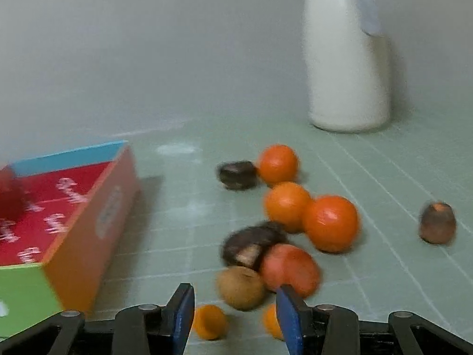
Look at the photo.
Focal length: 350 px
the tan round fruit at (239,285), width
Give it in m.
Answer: 0.025 m.
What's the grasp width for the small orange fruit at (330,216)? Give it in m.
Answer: 0.040 m.
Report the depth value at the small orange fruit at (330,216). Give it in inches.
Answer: 8.8 in.
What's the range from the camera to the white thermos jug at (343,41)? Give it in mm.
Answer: 411 mm.
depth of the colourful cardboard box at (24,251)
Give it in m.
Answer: 0.286 m.
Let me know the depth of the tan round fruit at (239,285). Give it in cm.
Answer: 19.0 cm.
